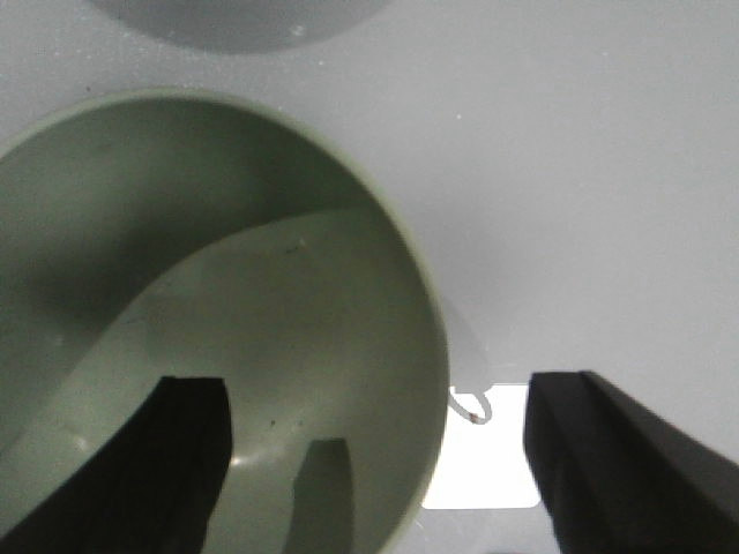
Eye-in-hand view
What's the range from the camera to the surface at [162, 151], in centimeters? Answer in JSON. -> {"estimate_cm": 16.2}
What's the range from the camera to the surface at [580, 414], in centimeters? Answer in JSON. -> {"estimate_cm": 9.4}
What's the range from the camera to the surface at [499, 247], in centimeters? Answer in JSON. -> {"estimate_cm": 19.9}
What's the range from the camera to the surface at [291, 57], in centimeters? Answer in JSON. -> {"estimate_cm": 19.5}
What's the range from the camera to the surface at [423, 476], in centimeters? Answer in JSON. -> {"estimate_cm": 14.0}
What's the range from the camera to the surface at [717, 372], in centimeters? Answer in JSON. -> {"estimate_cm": 20.0}
